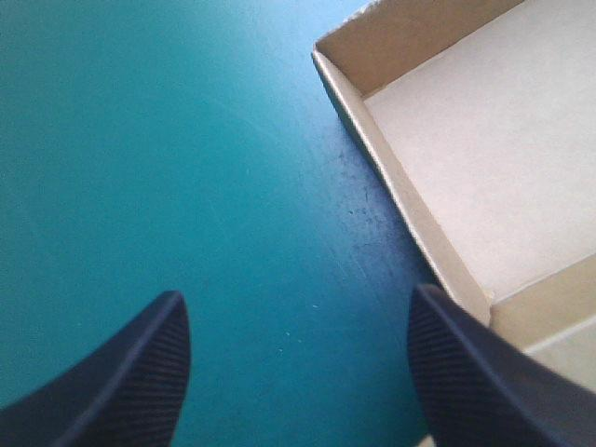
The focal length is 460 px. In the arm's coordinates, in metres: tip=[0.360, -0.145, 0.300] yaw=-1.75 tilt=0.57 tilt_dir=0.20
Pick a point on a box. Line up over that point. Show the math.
Box: at (467, 97)
Going straight down, the gripper lands at: (370, 290)
Offset right in the image: about 0.074 m
Offset up in the image: about 0.129 m
Image right, in the arm's axes = (cos(yaw), sin(yaw)) = (cos(-1.75), sin(-1.75)) = (-0.178, -0.984)
Image up, in the arm's axes = (-sin(yaw), cos(yaw)) = (0.984, -0.178)
Move = offset right * image right + offset up * image up = 0.074 * (-0.178, -0.984) + 0.129 * (0.984, -0.178) = (0.114, -0.096) m
Target = tip + move = (0.360, -0.145) + (0.114, -0.096) = (0.474, -0.241) m
Length of the move = sqrt(0.114^2 + (-0.096)^2) = 0.149 m
Already lined up (within 0.02 m)? 0.149 >= 0.02, so no
